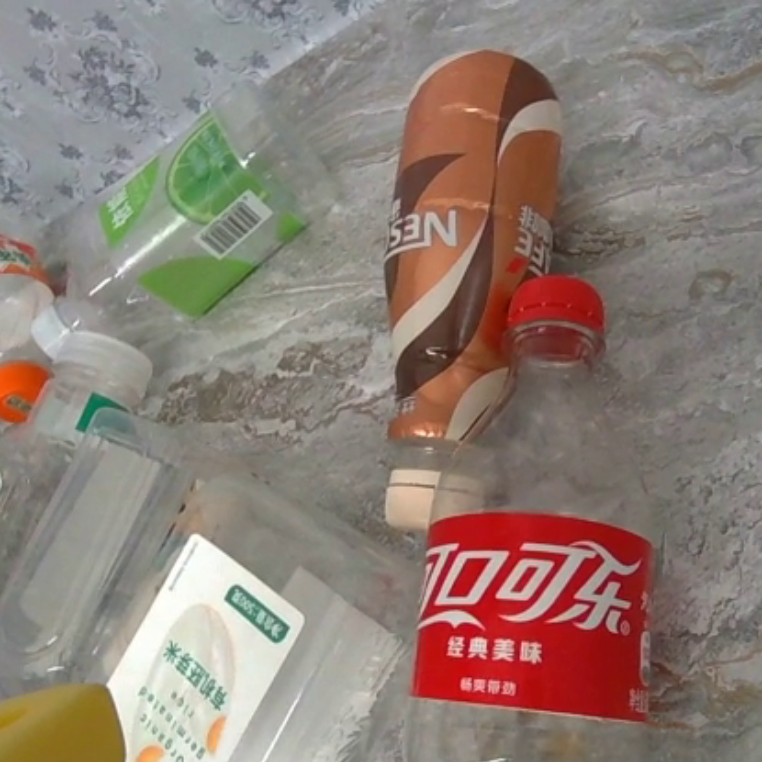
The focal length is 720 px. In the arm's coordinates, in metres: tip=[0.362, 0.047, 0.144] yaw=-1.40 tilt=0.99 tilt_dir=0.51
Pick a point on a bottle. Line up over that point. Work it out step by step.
Bottle: at (526, 724)
Going straight down, the gripper lands at: (682, 756)
Gap right in the picture ≈ -0.027 m
Gap up in the picture ≈ 0.007 m
Picture right, in the arm's axes = (cos(yaw), sin(yaw)) = (cos(-1.40), sin(-1.40)) = (0.170, -0.985)
Picture up, in the arm's axes = (-sin(yaw), cos(yaw)) = (0.985, 0.170)
Move = gap right × picture right + gap up × picture up = -0.027 × (0.170, -0.985) + 0.007 × (0.985, 0.170) = (0.002, 0.028) m
Goal = tip + move = (0.362, 0.047) + (0.002, 0.028) = (0.364, 0.075) m
Distance to move = √(0.002² + 0.028²) = 0.028 m
Lined up before the move (within 0.02 m)? 0.028 ≥ 0.02, so no
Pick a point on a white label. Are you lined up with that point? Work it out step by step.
White label: at (199, 665)
Going straight down, the gripper lands at: (682, 756)
Gap right in the picture ≈ -0.129 m
Gap up in the picture ≈ 0.027 m
Picture right, in the arm's axes = (cos(yaw), sin(yaw)) = (cos(-1.40), sin(-1.40)) = (0.170, -0.985)
Picture up, in the arm's axes = (-sin(yaw), cos(yaw)) = (0.985, 0.170)
Move = gap right × picture right + gap up × picture up = -0.129 × (0.170, -0.985) + 0.027 × (0.985, 0.170) = (0.005, 0.132) m
Goal = tip + move = (0.362, 0.047) + (0.005, 0.132) = (0.367, 0.179) m
Distance to move = √(0.005² + 0.132²) = 0.132 m
Lined up (within 0.02 m)? 0.132 ≥ 0.02, so no
